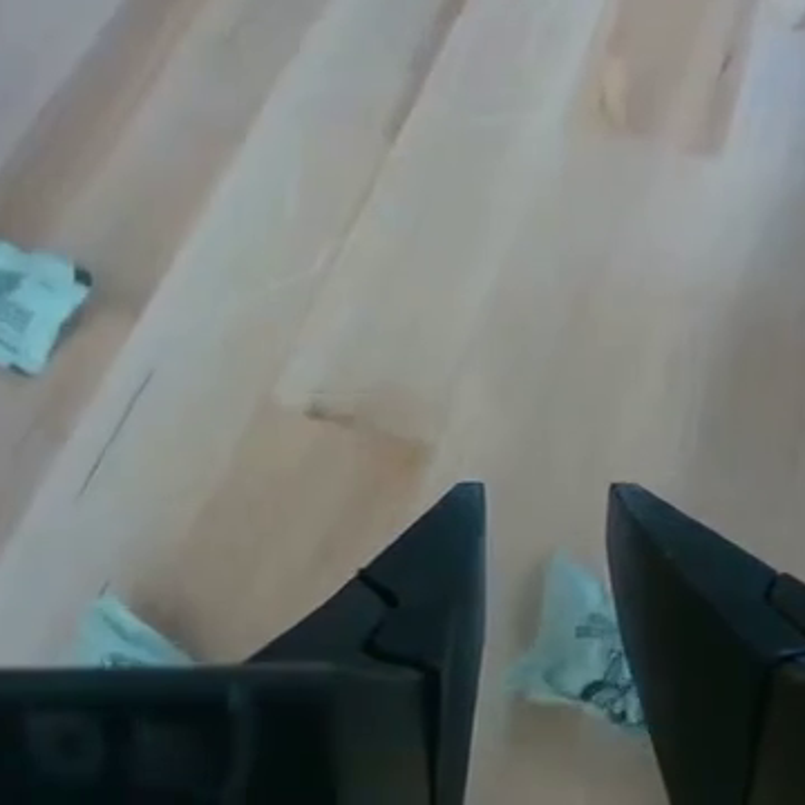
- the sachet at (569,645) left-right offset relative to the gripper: right by 0.3cm
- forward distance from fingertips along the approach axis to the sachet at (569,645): 1.0cm
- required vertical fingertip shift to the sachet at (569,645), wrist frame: down by 3.1cm
